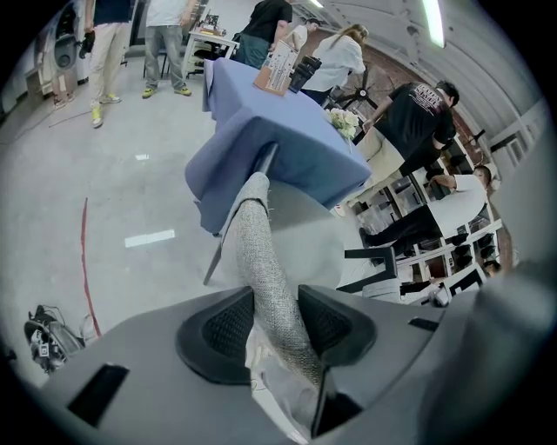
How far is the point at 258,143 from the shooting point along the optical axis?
7.60 inches

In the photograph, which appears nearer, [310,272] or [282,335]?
[282,335]

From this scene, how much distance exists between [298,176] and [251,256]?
1.074ft

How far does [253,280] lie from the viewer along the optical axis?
0.306ft

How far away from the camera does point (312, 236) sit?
0.42 m

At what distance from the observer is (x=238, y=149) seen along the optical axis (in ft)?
0.61

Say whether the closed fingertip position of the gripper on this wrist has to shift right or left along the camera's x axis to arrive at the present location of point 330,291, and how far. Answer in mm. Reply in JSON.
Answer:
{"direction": "right", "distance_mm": 26}

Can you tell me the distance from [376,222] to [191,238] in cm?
195.1

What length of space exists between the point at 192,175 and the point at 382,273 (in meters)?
0.56

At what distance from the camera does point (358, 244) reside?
4.737ft

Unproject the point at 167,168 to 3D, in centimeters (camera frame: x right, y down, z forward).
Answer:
(-70.0, -35.1, 66.6)

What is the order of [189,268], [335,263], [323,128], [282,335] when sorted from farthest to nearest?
[189,268] > [335,263] > [323,128] > [282,335]

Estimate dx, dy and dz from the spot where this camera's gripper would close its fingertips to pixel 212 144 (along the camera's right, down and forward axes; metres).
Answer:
(-0.105, -0.173, 0.062)

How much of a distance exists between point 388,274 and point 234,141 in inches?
20.79

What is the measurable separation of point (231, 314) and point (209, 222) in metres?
0.40

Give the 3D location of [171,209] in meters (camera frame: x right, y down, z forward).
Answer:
(-0.569, -0.074, 0.604)

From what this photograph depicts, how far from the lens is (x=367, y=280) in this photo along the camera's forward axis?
37.2 cm

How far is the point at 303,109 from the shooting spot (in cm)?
32.9

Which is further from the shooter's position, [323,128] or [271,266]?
[323,128]

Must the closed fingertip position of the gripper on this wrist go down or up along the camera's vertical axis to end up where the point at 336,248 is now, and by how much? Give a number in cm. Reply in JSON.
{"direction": "down", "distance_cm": 4.6}

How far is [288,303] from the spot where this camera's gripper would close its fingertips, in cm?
2.9

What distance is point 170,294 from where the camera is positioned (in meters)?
0.46

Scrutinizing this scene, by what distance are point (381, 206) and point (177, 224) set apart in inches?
88.52

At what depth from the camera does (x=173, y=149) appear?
28.72 inches

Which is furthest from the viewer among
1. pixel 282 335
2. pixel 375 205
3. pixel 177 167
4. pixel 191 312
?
pixel 375 205

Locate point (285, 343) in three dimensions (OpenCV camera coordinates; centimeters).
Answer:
(0.6, 7.8, 6.6)

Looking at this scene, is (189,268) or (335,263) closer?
(335,263)
